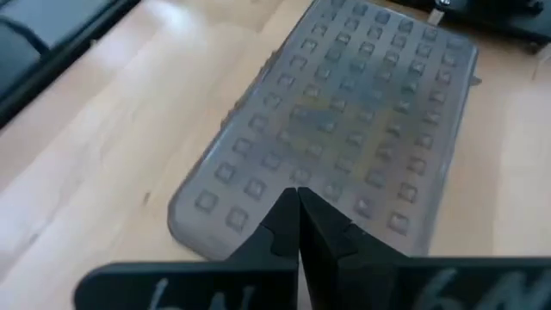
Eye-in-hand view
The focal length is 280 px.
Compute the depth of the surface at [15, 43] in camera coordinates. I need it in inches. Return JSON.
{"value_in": 10.4}
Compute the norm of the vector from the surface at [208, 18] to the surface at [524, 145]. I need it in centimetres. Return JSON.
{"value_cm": 31.3}
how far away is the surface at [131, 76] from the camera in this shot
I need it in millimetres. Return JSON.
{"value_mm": 256}
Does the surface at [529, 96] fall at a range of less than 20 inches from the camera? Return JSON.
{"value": true}
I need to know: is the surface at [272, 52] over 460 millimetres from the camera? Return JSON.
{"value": false}
